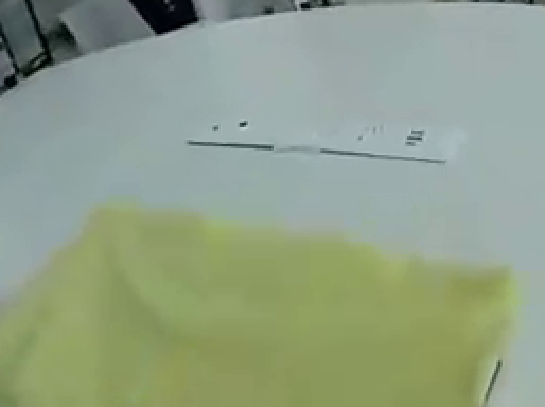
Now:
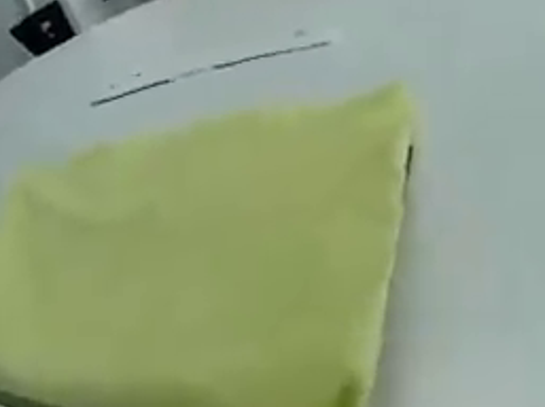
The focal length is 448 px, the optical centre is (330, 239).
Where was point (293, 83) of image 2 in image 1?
[398, 206]
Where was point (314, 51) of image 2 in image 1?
[428, 165]
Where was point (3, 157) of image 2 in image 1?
[92, 163]
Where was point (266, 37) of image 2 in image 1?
[381, 120]
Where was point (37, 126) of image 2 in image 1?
[132, 137]
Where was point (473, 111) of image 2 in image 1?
out of view
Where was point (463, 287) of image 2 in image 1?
out of view
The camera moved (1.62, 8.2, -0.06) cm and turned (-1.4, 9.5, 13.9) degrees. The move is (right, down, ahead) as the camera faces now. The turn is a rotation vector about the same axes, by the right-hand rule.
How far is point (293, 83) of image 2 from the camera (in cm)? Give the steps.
Same point in image 1: (398, 206)
Lens distortion: too large to triangulate
Depth ≈ 32.4 cm
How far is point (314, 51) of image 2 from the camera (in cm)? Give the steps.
Same point in image 1: (428, 165)
Lens distortion: too large to triangulate
Depth ≈ 36.0 cm
